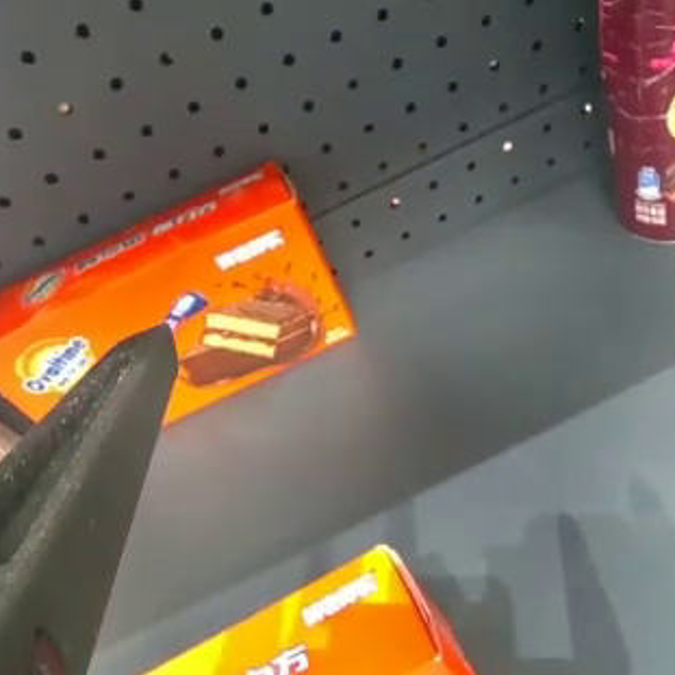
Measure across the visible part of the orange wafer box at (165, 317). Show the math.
Actual size: about 18.0 cm
Edges: (4, 393), (318, 247)
Apparent size = sqrt((318 - 4)^2 + (393 - 247)^2) = 346 px
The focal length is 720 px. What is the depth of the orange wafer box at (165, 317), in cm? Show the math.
Distance from the camera = focal length * actual size / apparent size = 720 * 18.0 / 346 = 37.5 cm
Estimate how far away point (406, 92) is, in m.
0.378
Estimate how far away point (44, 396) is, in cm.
37.8
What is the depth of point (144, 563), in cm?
36.8
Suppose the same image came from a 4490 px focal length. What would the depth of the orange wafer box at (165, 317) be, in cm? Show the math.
Distance from the camera = focal length * actual size / apparent size = 4490 * 18.0 / 346 = 233.6 cm
